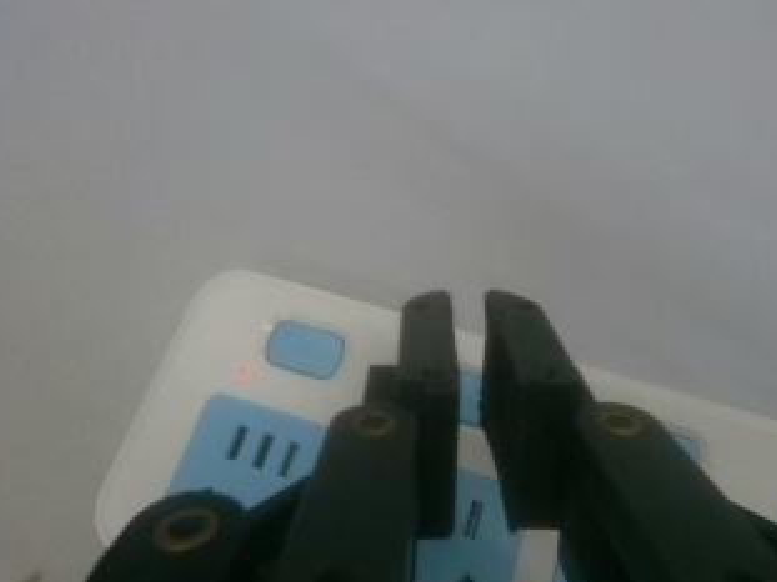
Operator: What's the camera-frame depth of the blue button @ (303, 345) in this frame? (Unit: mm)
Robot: 131 millimeters.
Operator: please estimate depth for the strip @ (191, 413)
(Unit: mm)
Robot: 126 millimeters.
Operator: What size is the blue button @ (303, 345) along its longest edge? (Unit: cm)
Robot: 1.8 centimeters.
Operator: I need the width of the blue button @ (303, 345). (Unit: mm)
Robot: 12 millimeters.
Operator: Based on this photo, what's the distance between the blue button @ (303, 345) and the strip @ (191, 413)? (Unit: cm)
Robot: 3.0 centimeters.
